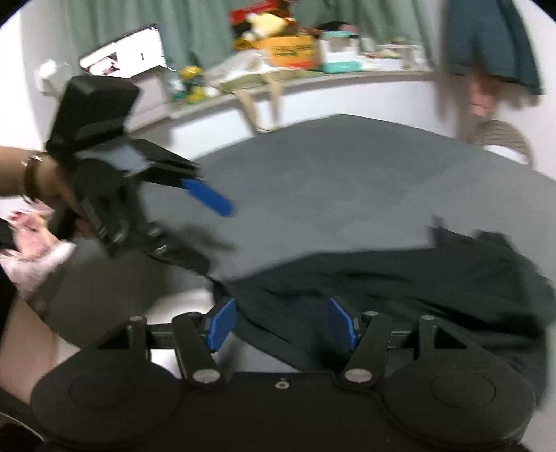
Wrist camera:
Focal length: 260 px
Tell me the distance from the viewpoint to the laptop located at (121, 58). ~0.543 m
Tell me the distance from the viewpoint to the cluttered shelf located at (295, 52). ~0.987 m
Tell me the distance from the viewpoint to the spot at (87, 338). ~0.264 m
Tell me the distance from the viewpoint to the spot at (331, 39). ~0.826 m
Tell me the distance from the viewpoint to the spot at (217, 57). ~1.056 m
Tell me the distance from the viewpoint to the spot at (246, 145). ~0.727 m
